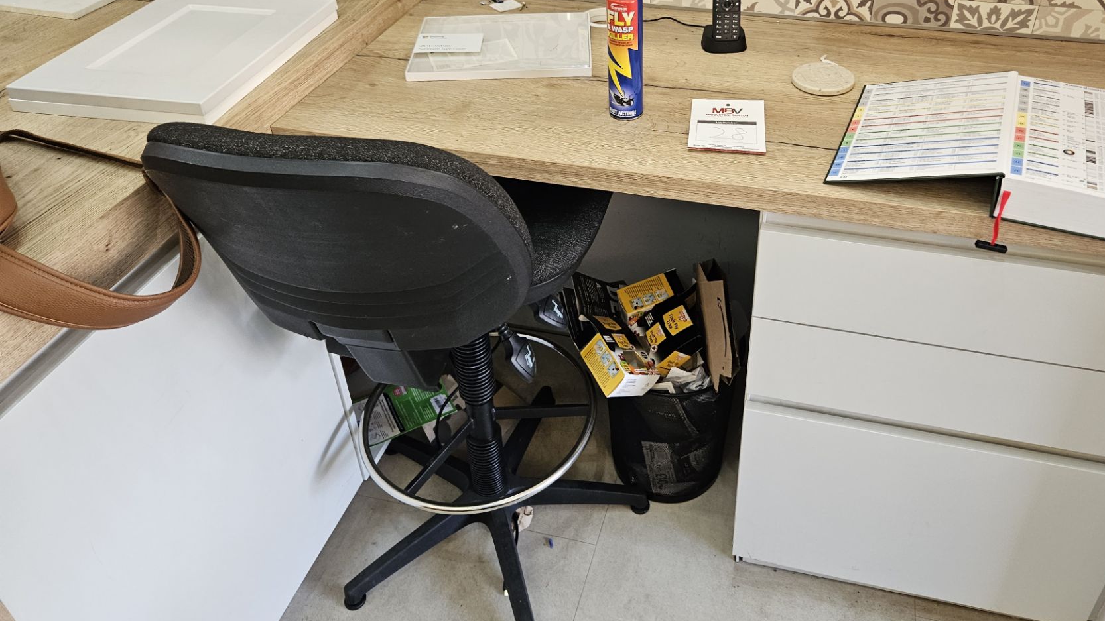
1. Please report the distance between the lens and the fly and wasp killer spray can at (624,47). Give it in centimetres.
145.5 cm
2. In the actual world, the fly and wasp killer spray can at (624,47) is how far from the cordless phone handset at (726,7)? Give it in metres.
0.300 m
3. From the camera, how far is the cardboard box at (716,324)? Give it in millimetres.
1787 mm
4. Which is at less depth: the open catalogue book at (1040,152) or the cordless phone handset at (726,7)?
the open catalogue book
